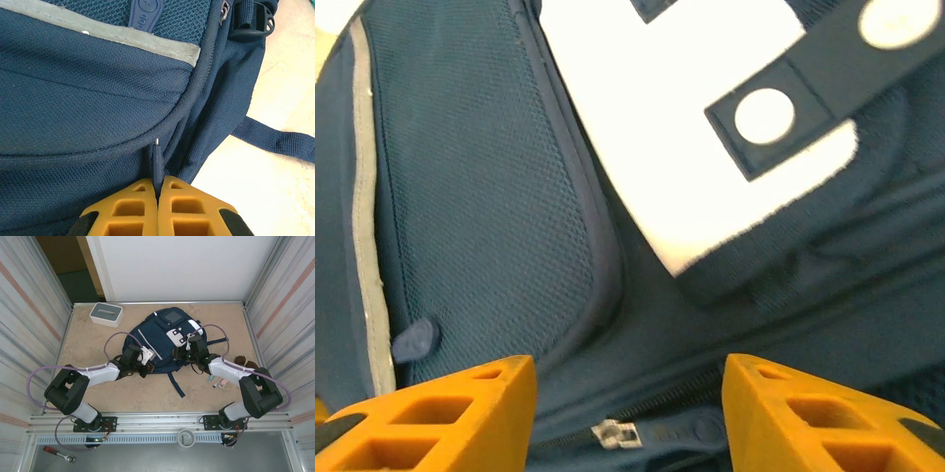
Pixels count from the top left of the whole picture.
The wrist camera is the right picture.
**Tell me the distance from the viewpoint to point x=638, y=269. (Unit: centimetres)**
12.6cm

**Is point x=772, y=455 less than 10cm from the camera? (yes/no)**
Yes

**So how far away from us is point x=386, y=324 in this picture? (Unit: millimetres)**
165mm

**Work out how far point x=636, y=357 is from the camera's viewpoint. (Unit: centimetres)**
12.2cm

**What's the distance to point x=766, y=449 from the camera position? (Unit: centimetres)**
6.7cm

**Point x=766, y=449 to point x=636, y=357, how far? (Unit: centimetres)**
5.9cm

